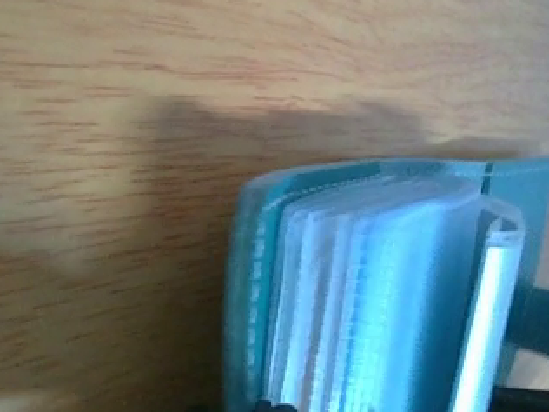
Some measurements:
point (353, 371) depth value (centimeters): 11.3
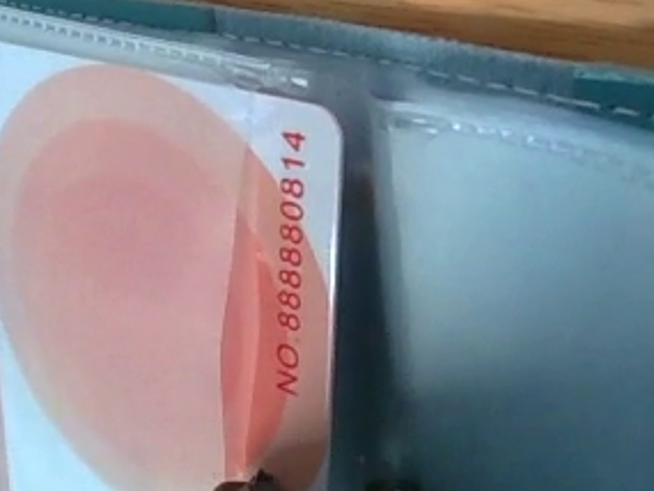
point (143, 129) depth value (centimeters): 9.3
